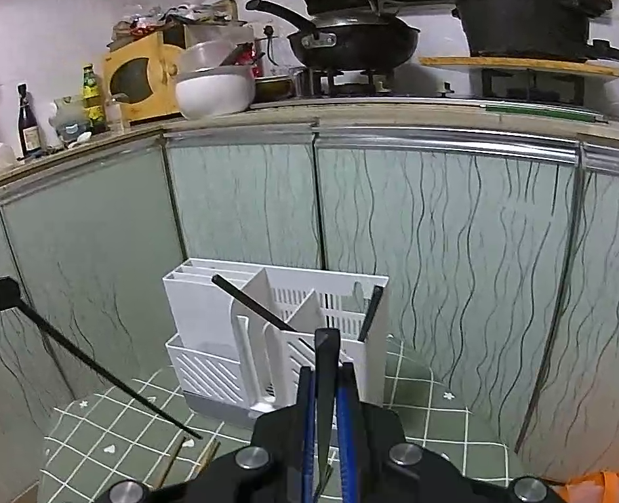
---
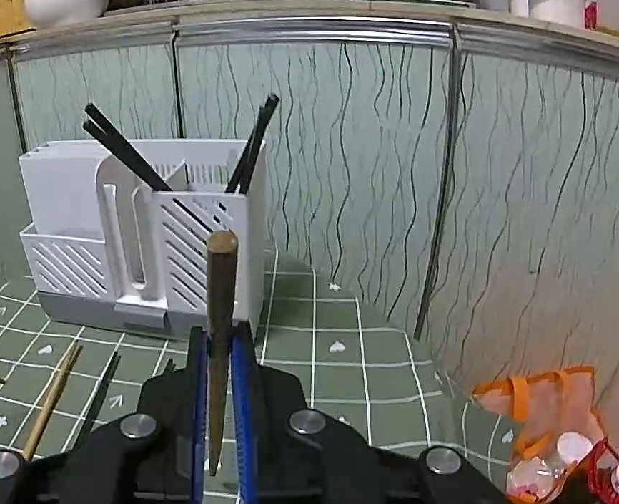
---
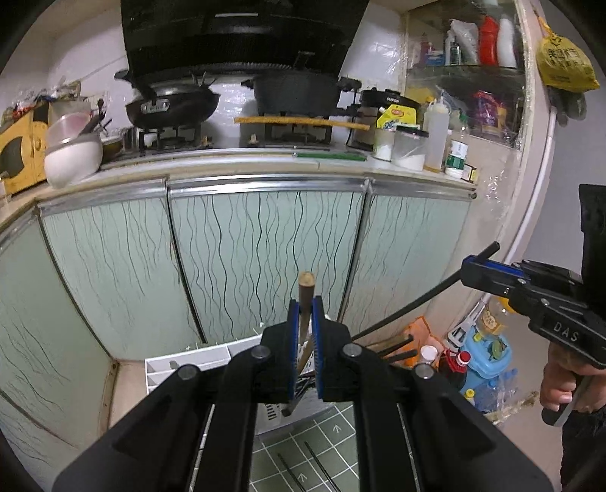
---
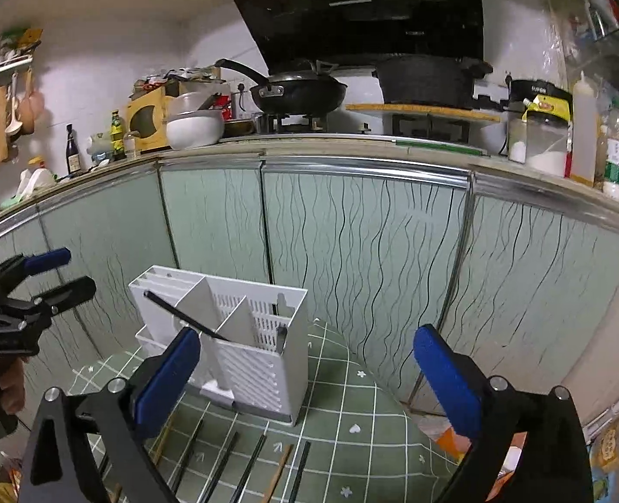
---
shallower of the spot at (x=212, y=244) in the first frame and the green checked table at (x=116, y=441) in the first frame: The green checked table at (x=116, y=441) in the first frame
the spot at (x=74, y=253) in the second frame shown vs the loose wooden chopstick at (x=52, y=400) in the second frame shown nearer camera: The loose wooden chopstick at (x=52, y=400) in the second frame shown
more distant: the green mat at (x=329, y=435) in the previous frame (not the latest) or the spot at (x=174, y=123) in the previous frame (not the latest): The spot at (x=174, y=123) in the previous frame (not the latest)
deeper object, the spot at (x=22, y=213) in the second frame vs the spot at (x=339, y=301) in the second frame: The spot at (x=22, y=213) in the second frame
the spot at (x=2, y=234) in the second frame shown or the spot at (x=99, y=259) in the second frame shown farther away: The spot at (x=2, y=234) in the second frame shown
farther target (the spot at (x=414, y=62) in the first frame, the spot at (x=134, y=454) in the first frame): The spot at (x=414, y=62) in the first frame
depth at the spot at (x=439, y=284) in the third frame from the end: 71 centimeters
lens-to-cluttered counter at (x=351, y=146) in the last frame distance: 48 centimeters
